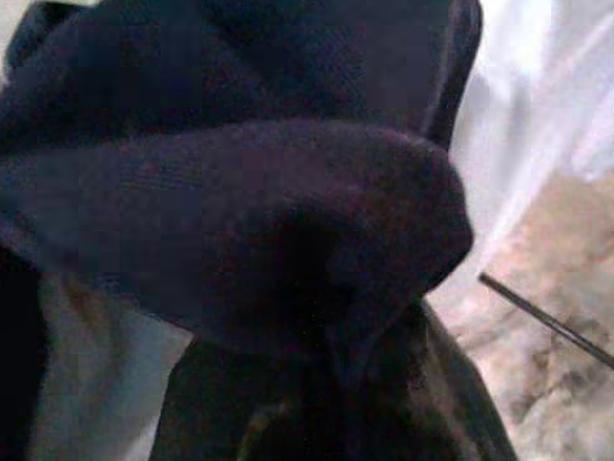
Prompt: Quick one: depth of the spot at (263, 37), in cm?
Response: 7.1 cm

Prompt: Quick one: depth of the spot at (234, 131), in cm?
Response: 6.0 cm

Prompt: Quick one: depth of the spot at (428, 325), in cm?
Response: 6.1 cm

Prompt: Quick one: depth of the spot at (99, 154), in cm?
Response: 6.0 cm

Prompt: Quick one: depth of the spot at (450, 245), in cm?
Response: 6.6 cm

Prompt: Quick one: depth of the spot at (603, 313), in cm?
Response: 97.4 cm

